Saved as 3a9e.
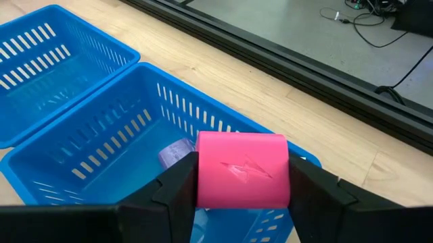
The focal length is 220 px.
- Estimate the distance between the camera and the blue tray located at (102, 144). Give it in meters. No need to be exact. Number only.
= 0.17
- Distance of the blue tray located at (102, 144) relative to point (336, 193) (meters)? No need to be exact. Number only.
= 0.17
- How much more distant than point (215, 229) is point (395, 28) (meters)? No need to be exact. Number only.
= 1.56
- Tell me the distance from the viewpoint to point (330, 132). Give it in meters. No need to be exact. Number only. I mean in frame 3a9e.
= 0.20
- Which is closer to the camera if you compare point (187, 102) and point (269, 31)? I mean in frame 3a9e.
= point (187, 102)
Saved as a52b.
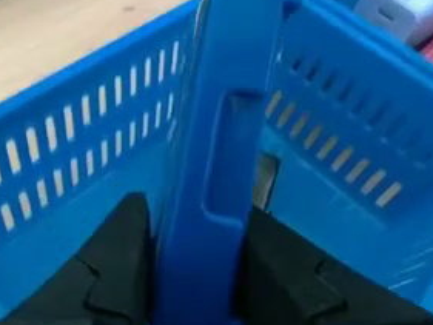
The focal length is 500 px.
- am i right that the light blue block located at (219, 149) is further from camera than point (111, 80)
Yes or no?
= No
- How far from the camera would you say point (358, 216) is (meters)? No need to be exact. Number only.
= 0.21
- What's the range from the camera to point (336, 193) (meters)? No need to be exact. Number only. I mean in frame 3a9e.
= 0.06
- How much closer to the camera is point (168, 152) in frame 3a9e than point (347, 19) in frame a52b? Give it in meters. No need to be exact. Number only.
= 0.03
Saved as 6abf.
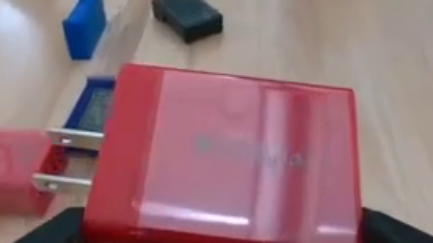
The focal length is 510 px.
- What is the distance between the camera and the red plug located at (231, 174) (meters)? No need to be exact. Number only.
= 0.10
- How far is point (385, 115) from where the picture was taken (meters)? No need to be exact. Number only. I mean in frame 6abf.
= 0.32
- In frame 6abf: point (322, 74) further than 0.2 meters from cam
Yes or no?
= Yes
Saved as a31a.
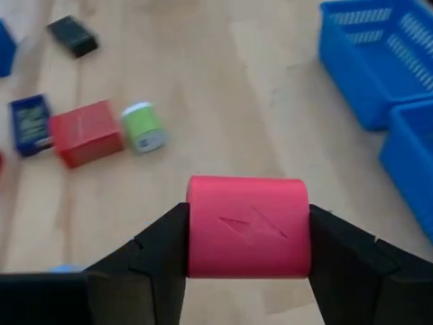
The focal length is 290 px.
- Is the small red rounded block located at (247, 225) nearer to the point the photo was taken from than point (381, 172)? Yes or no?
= Yes
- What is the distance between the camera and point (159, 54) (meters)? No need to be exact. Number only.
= 0.36
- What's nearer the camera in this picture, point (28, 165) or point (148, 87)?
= point (28, 165)
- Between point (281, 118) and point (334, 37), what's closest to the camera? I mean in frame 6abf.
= point (281, 118)
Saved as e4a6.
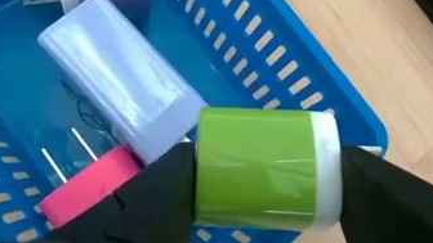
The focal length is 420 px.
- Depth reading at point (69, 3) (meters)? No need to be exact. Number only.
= 0.15
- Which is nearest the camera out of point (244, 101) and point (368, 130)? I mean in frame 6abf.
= point (244, 101)
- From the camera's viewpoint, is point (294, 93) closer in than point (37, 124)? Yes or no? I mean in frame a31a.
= No
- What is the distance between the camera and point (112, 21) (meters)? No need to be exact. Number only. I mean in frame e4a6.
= 0.14
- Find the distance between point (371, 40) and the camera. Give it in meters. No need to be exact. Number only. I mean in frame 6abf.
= 0.39
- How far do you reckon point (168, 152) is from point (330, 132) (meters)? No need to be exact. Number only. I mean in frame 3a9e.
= 0.15
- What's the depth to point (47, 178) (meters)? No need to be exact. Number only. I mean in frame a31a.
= 0.26
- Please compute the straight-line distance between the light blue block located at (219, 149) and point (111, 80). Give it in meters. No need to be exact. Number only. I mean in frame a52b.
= 0.09
